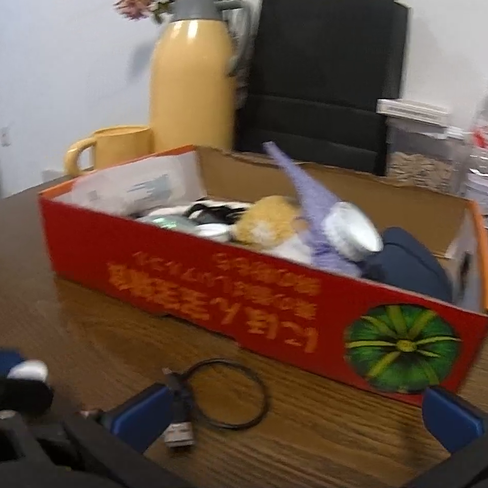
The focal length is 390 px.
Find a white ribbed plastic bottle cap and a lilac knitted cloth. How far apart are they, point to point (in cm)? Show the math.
White ribbed plastic bottle cap: pixel (350, 232), depth ≈ 24.2 cm
Lilac knitted cloth: pixel (316, 199), depth ≈ 26.4 cm
Difference across the image ≈ 3.4 cm
Depth difference = 26.4 - 24.2 = 2.2 cm
Straight-line distance = √(difference across the image² + depth difference²) = √(3.4² + 2.2²) = 4.0 cm
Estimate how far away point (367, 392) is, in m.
0.21
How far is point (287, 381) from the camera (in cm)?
21.6
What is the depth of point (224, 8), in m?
0.45
